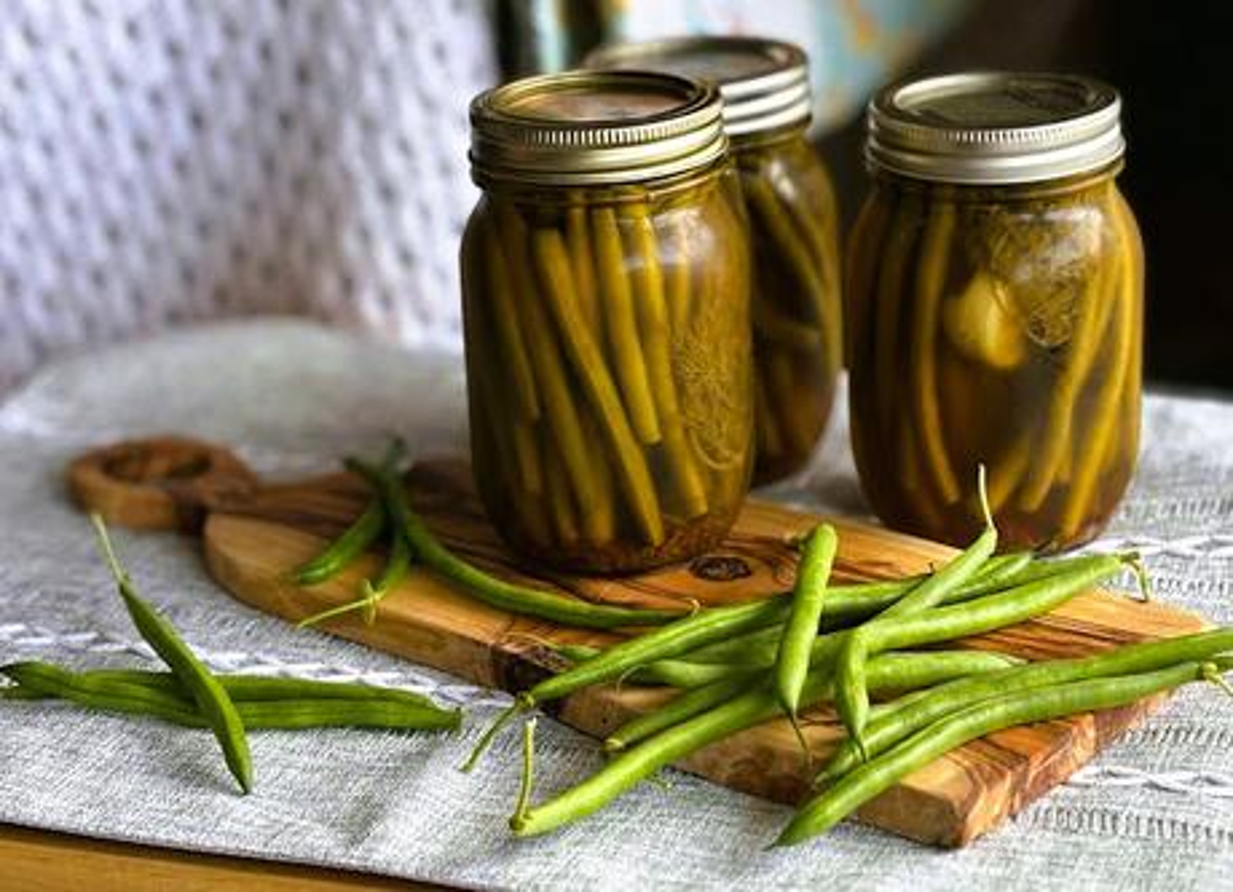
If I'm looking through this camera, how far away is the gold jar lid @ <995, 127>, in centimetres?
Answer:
87.7 cm from the camera.
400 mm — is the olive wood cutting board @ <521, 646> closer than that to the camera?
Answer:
no
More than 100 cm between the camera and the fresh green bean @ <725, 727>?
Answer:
no
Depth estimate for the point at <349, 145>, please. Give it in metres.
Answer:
1.185 m.
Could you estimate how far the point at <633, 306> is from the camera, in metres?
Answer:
I'd estimate 0.872 m.
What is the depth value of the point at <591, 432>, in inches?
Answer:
Depth: 34.8 in.
